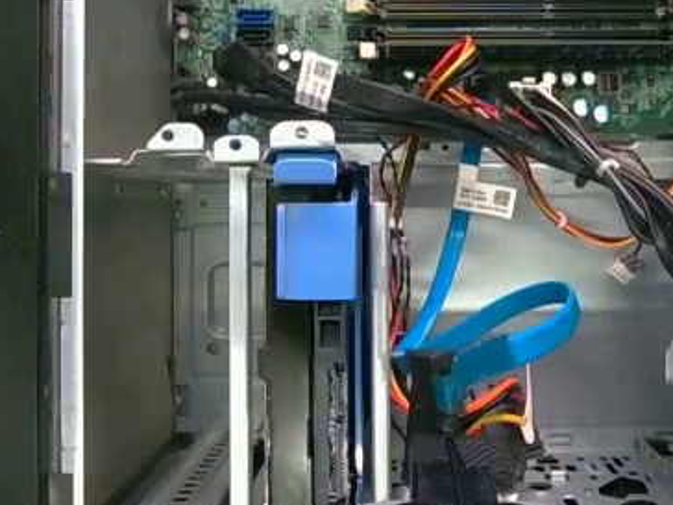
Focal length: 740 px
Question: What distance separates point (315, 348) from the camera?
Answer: 0.21 m

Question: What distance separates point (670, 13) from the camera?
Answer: 0.31 m

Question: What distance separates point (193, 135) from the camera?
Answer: 0.20 m

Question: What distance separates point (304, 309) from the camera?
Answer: 0.21 m

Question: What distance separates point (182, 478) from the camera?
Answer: 0.28 m

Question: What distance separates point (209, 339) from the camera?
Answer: 0.36 m

